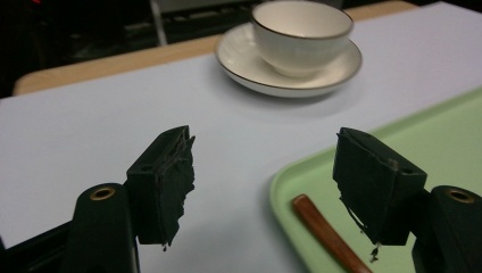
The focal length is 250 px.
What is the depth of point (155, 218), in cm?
7.2
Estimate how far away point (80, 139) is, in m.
0.248
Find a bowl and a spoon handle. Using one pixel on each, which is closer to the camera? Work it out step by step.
Bowl: at (301, 29), depth ≈ 32.0 cm
Spoon handle: at (325, 233), depth ≈ 17.2 cm
Compare the depths: 17.2 < 32.0
Closer to the camera: spoon handle
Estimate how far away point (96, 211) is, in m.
0.061
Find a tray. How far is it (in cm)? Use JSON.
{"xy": [443, 142], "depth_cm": 24.1}
